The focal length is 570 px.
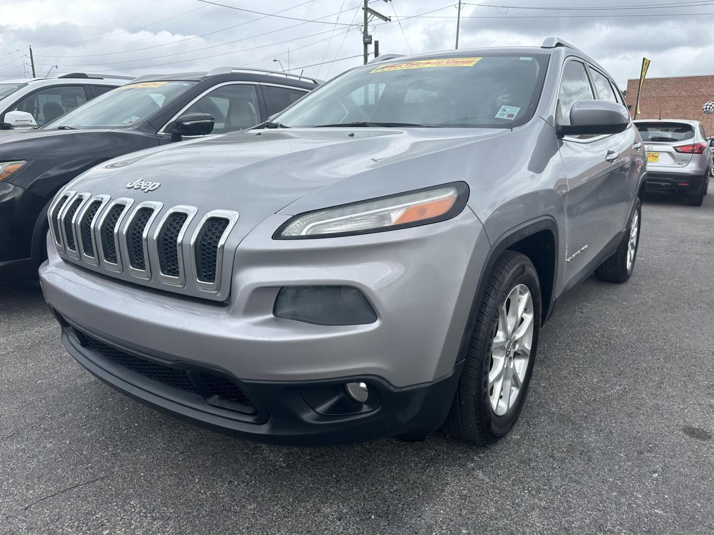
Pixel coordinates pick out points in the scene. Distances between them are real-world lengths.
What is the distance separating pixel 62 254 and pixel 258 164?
95cm

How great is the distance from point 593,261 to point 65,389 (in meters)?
2.94

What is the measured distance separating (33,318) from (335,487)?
271 centimetres

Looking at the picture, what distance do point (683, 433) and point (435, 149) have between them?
1585 mm

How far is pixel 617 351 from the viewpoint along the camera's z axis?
325 cm

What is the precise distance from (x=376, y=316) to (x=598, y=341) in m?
2.27

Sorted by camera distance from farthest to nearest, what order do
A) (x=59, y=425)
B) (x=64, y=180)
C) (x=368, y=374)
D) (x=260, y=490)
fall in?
(x=64, y=180) > (x=59, y=425) > (x=260, y=490) > (x=368, y=374)

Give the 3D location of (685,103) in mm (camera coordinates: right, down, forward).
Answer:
(25245, -12594, 43938)

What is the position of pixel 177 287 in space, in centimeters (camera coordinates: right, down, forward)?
(-56, 6, 180)

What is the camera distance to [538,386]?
111 inches

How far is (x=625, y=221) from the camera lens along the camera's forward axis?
162 inches

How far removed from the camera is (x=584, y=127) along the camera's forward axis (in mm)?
2545

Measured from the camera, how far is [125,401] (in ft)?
8.63

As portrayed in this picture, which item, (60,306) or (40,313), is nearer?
(60,306)

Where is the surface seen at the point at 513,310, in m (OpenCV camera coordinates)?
(0.61, 0.17, 2.23)

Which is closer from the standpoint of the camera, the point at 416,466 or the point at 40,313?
the point at 416,466

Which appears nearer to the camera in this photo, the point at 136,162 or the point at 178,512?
the point at 178,512

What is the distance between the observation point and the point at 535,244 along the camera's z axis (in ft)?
7.91

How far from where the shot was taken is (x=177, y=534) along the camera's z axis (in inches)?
70.6

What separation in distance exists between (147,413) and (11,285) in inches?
103

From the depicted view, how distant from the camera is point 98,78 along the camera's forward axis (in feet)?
22.2

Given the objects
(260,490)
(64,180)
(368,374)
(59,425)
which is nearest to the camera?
(368,374)

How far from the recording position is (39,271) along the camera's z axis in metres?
2.45
